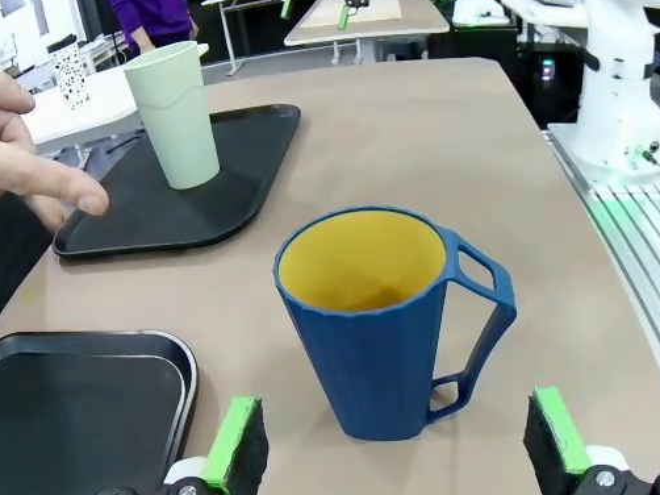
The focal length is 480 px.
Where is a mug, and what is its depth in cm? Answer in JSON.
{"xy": [391, 321], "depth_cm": 18.6}
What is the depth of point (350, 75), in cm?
79.6
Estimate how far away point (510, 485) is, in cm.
23.5
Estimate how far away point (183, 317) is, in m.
0.354
